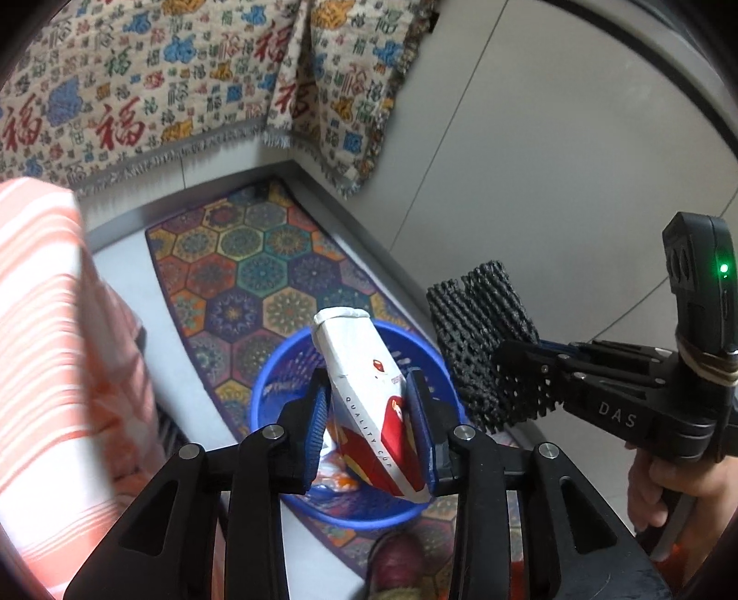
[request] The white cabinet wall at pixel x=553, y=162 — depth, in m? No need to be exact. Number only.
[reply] 0.31
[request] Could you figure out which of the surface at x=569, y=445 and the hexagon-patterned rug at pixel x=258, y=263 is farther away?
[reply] hexagon-patterned rug at pixel x=258, y=263
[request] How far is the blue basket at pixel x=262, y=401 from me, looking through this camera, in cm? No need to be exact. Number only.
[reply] 28
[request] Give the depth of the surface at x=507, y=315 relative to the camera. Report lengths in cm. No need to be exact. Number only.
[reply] 17
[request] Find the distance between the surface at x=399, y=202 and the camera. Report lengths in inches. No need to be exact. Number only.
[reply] 23
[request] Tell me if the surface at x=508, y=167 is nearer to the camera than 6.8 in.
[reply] no
